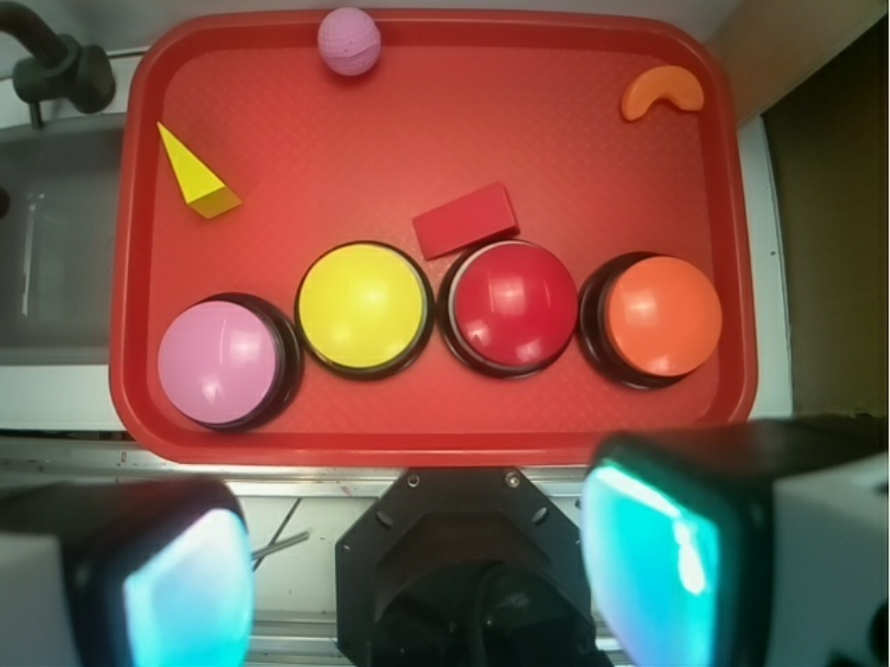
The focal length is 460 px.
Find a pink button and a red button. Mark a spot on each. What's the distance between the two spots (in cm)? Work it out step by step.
Pink button: at (220, 361), depth: about 25.4 cm
Red button: at (512, 305), depth: about 26.0 cm
Gap across the image: about 16.7 cm
Depth gap = 26.0 - 25.4 = 0.6 cm
Straight-line distance = sqrt(gap across the image^2 + depth gap^2) = sqrt(16.7^2 + 0.6^2) = 16.7 cm
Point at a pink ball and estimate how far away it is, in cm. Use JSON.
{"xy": [346, 39], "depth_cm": 27.4}
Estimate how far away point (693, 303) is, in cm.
25.9
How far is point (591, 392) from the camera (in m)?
0.291
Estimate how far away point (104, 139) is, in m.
0.308
